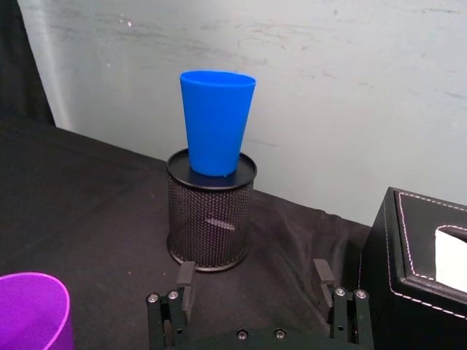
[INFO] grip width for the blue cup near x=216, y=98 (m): 0.05
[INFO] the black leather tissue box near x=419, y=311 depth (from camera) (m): 0.17
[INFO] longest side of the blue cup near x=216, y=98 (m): 0.09
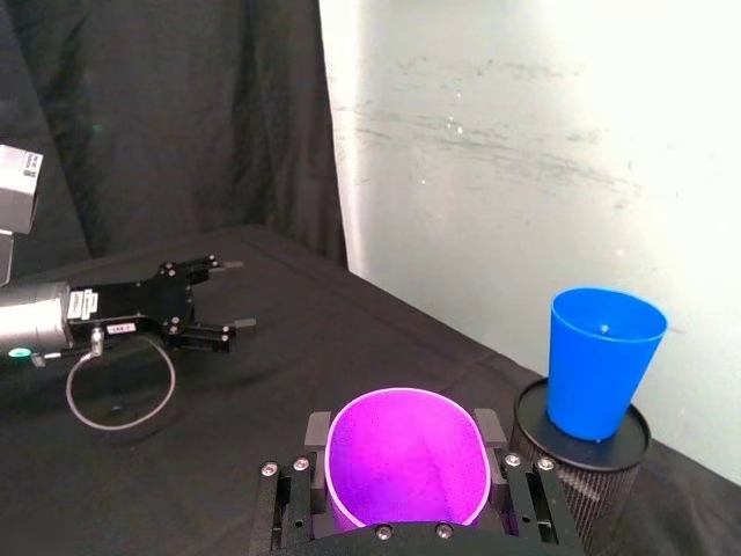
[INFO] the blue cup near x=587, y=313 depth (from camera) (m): 0.30
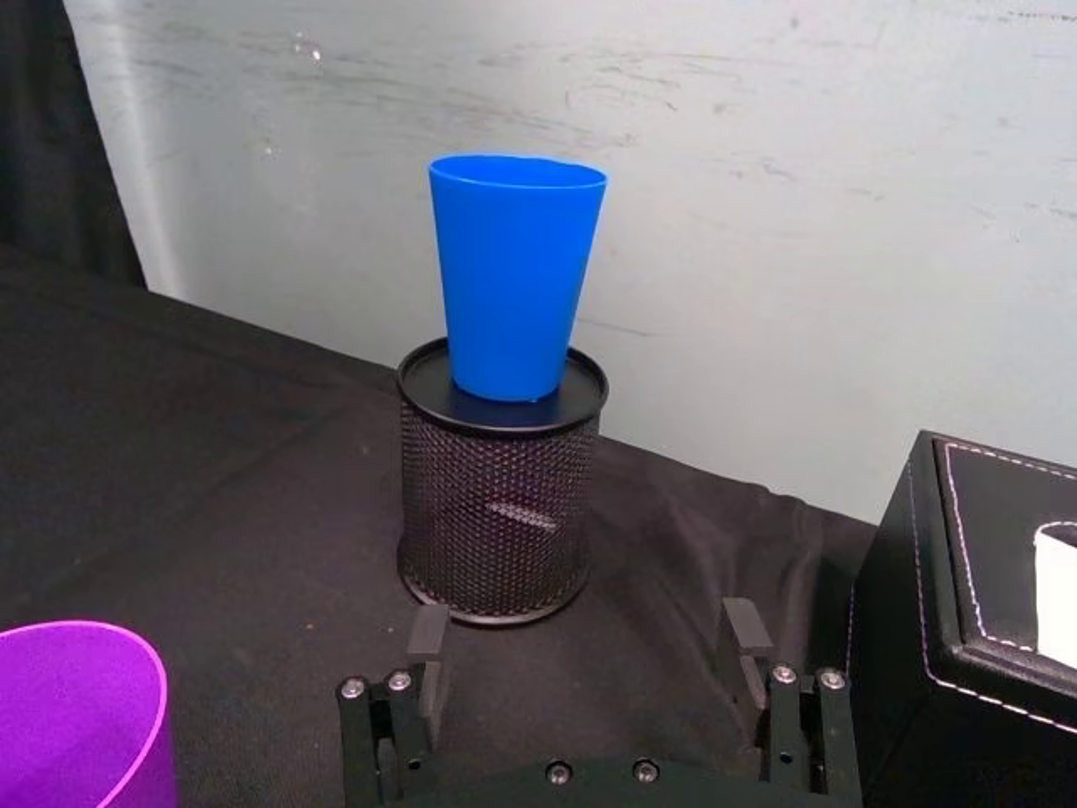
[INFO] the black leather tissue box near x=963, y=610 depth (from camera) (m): 0.17
